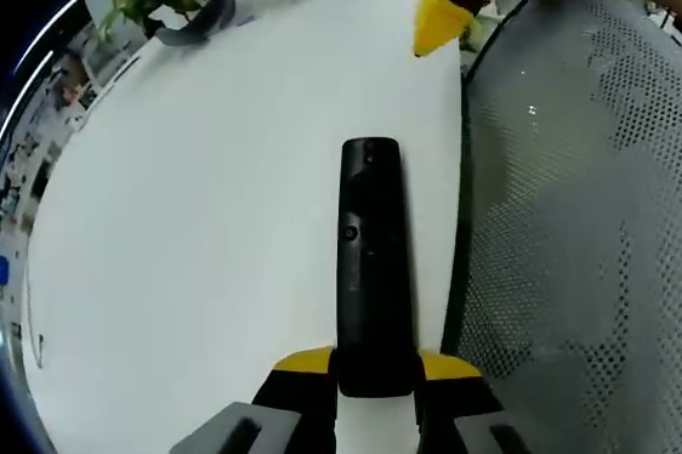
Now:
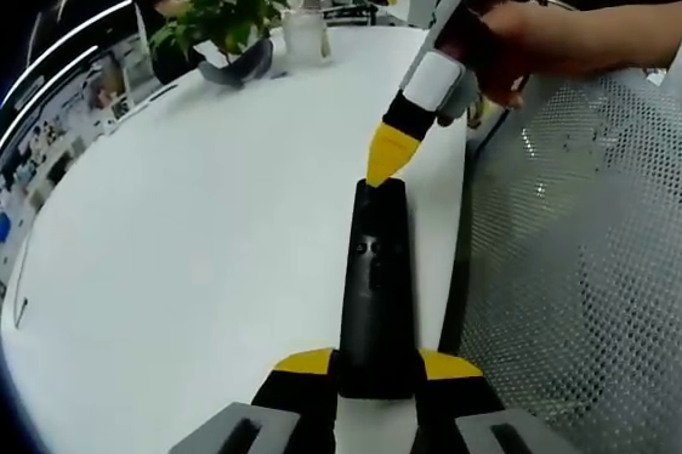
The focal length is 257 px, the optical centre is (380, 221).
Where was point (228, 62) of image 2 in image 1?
[188, 20]
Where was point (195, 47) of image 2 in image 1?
[150, 16]
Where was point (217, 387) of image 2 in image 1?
[233, 387]
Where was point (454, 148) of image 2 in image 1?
[449, 80]
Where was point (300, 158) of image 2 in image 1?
[274, 114]
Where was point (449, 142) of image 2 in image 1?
[442, 73]
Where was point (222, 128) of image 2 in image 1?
[189, 93]
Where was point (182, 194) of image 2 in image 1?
[158, 181]
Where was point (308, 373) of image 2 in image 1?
on the gripper
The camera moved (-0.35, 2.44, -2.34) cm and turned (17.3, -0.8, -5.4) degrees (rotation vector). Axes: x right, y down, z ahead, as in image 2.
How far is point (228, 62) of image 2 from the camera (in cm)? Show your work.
Same point in image 1: (188, 20)
Lens distortion: too large to triangulate
Depth ≈ 43.9 cm
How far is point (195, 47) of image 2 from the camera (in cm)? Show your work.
Same point in image 1: (150, 16)
Lens distortion: too large to triangulate
Depth ≈ 39.2 cm
